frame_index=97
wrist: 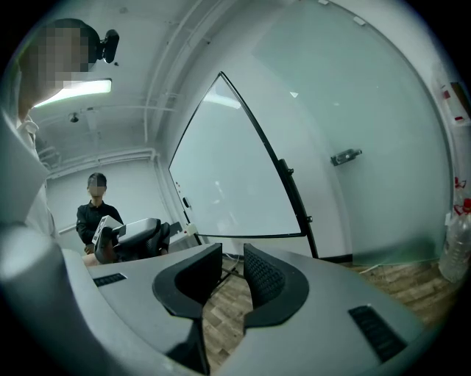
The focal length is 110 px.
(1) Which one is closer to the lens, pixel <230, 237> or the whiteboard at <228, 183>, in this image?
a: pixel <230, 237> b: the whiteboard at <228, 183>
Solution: b
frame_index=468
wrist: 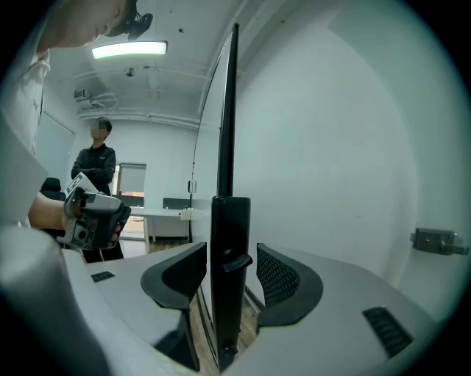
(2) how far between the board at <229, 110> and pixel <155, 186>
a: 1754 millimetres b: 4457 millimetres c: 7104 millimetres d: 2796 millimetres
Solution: d
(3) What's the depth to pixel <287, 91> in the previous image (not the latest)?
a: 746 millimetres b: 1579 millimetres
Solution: a
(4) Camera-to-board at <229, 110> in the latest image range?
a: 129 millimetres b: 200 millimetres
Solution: a
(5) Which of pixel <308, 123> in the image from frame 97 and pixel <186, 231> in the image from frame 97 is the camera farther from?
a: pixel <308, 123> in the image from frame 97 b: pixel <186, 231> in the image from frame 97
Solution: b
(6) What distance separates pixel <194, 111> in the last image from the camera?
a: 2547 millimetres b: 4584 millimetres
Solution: a
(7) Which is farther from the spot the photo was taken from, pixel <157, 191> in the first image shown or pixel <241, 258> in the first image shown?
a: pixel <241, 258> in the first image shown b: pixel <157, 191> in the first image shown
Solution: b
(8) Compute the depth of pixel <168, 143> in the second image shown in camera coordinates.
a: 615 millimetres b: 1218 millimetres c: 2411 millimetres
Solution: c
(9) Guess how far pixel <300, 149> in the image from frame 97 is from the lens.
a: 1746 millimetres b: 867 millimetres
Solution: b
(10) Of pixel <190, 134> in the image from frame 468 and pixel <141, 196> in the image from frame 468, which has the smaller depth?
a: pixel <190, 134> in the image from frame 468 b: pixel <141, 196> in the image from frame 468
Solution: b
